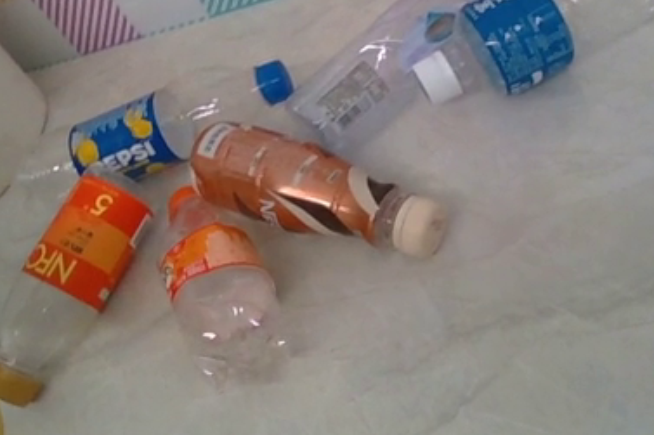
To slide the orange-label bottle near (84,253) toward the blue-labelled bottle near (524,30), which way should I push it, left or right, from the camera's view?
right
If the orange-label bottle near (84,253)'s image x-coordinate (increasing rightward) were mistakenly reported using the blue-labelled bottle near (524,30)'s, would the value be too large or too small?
too large
